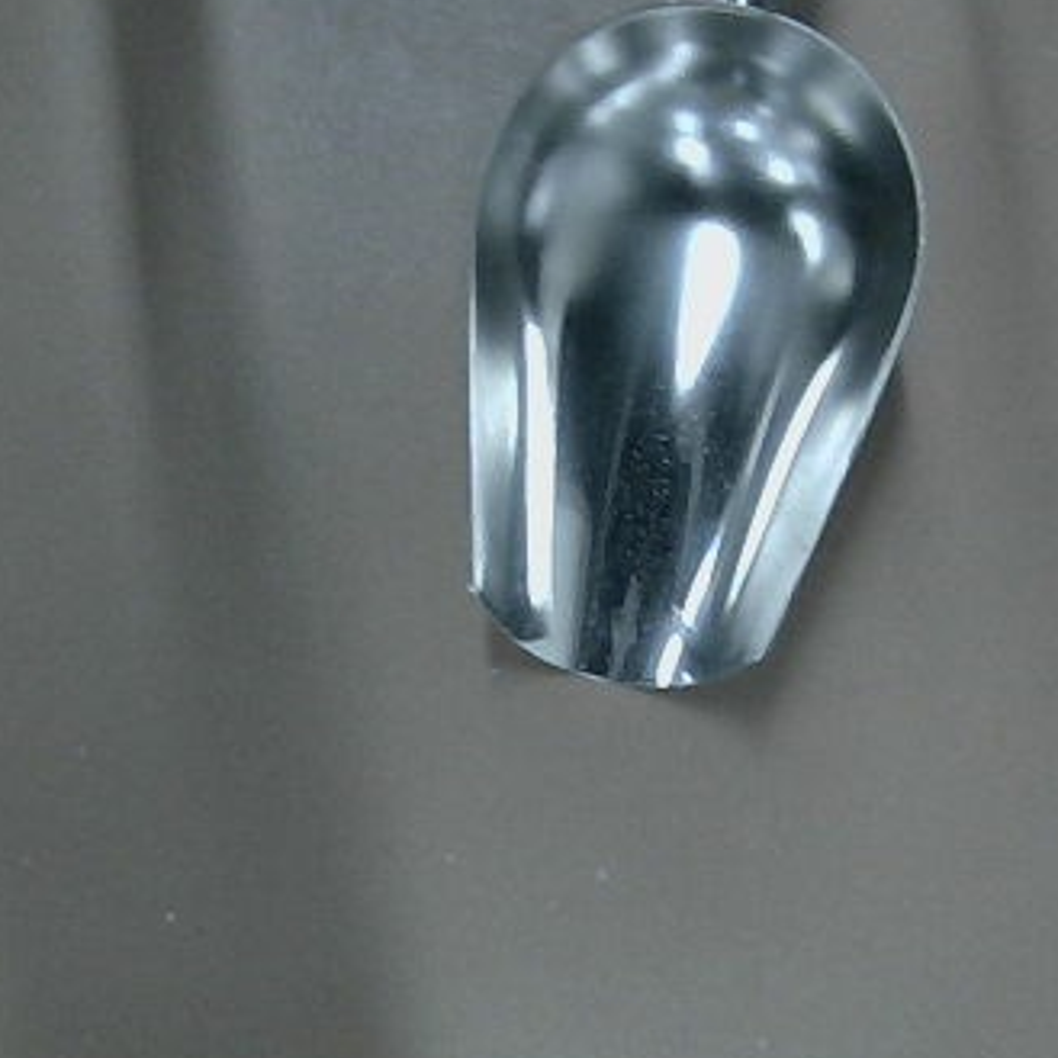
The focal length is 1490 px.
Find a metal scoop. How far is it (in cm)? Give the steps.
Pixel: (676, 419)
Opposite edges: (474, 275), (914, 285)
Size in the image = √((914 − 474)² + (285 − 275)²) = 440 px
Real size ≈ 9.6 cm
Depth = focal length × real size ÷ size in the image = 1490 × 9.6 ÷ 440 = 32.5 cm
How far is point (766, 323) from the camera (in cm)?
32.8
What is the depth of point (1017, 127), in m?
0.361
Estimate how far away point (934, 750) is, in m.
0.353
